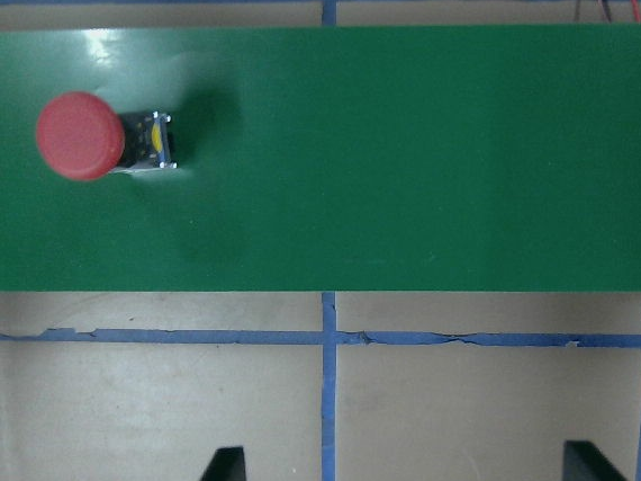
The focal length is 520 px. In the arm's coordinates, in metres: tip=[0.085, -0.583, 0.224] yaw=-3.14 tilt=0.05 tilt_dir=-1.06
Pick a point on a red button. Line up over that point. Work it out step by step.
Red button: at (79, 134)
Spot straight below the gripper: (386, 324)
Gap right in the picture ≈ -0.148 m
Gap up in the picture ≈ 0.118 m
Picture right, in the arm's axes = (cos(yaw), sin(yaw)) = (cos(-3.14), sin(-3.14)) = (-1.000, -0.002)
Picture up, in the arm's axes = (-sin(yaw), cos(yaw)) = (0.002, -1.000)
Move = gap right × picture right + gap up × picture up = -0.148 × (-1.000, -0.002) + 0.118 × (0.002, -1.000) = (0.148, -0.118) m
Goal = tip + move = (0.085, -0.583) + (0.148, -0.118) = (0.233, -0.701) m
Length of the move = √(0.148² + (-0.118)²) = 0.189 m
Lined up before moving (within 0.02 m)? 0.189 ≥ 0.02, so no
